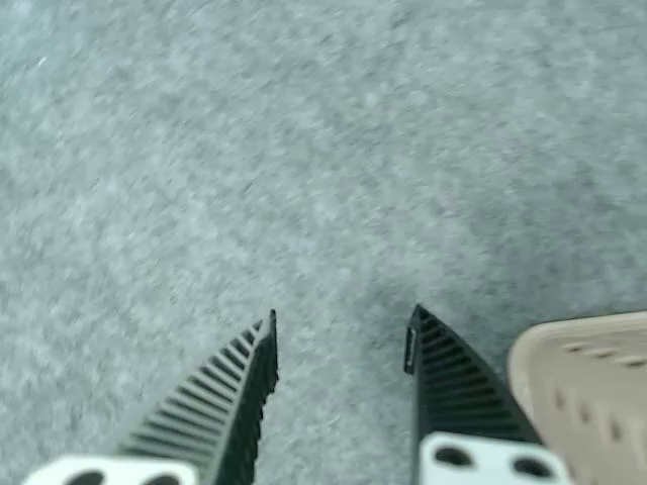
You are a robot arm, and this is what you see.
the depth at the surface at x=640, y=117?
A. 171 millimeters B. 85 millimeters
A

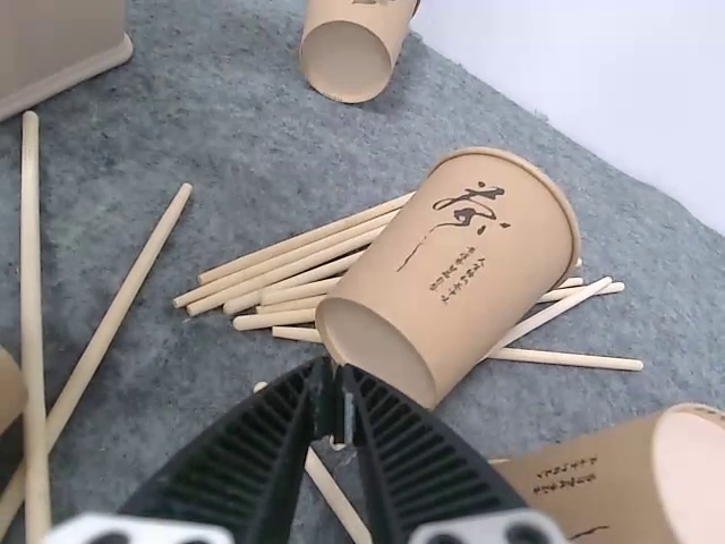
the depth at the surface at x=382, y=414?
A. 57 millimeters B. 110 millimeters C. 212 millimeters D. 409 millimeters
B

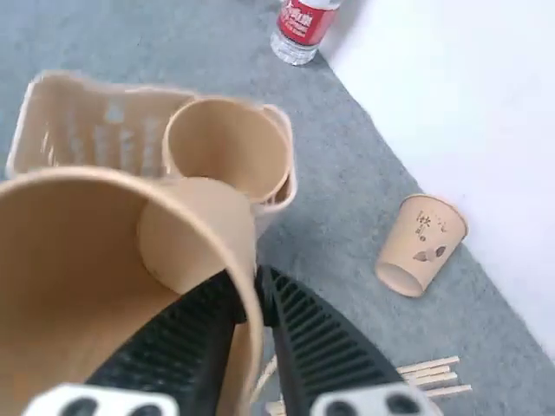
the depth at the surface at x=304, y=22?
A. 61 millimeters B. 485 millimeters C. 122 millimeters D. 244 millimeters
B

